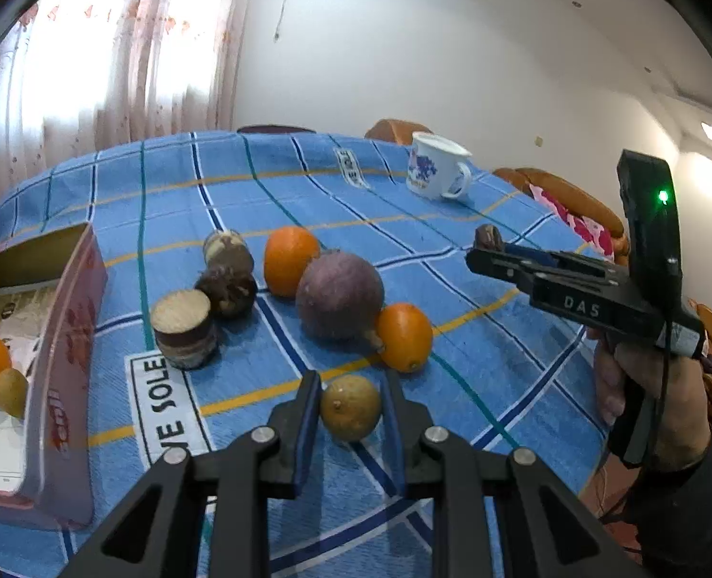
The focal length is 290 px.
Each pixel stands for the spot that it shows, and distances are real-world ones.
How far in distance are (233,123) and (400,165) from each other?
7.547ft

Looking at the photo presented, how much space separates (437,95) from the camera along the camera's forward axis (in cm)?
204.8

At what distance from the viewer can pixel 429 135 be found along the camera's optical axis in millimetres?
452

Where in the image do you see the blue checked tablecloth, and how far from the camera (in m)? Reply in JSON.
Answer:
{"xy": [454, 246], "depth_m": 0.312}

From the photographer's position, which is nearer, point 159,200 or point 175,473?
point 175,473

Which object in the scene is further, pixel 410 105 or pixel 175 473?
pixel 410 105

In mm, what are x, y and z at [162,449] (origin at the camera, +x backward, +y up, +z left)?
(-94, -70, 86)

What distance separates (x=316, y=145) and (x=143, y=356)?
0.40m

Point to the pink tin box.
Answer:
[67,323]

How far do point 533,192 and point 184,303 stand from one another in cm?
267.6

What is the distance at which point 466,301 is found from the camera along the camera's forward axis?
0.761 feet

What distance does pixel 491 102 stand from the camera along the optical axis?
80.59 inches

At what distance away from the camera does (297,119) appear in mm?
2151

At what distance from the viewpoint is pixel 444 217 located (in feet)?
1.29

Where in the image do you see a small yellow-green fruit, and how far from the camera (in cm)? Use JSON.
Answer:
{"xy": [350, 407], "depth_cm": 10.2}

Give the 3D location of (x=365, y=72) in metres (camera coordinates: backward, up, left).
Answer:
(-1.940, 1.802, -0.085)

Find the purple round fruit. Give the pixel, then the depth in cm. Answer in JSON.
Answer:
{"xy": [339, 296], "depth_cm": 14.5}

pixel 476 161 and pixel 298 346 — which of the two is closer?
pixel 298 346

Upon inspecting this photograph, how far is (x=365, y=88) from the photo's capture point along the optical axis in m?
2.02

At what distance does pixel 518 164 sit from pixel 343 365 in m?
3.04

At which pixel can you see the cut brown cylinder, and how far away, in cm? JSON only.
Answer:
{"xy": [183, 335], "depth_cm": 12.0}

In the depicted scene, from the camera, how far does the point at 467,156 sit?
0.41 m
